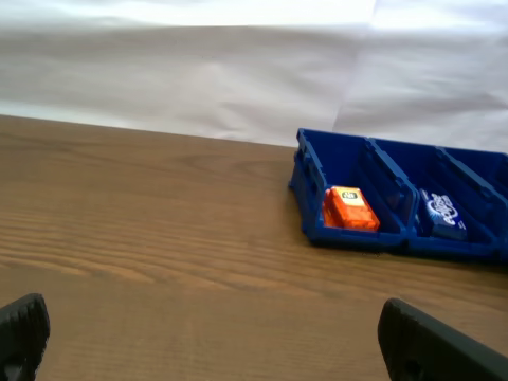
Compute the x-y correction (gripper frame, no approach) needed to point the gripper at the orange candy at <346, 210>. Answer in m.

It's 0.136m right and 0.111m down.

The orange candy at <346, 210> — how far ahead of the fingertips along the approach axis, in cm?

Looks like 26.4cm.

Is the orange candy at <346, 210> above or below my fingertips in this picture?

The orange candy at <346, 210> appears above the fingertips in the picture.

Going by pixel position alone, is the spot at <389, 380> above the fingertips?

No.

